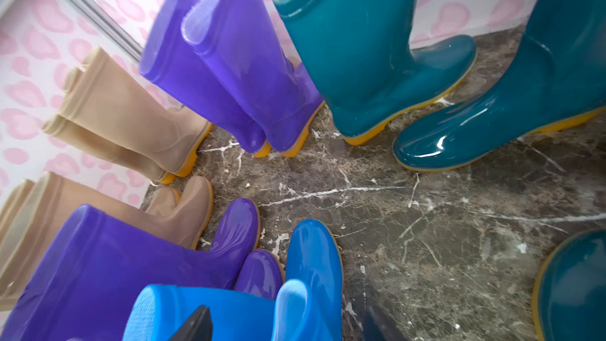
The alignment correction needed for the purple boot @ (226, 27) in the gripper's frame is 72mm left and 132mm up.
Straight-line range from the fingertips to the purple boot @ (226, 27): 296mm.
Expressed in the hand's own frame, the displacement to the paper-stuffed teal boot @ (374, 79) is 122mm right, 78mm up and 279mm forward.
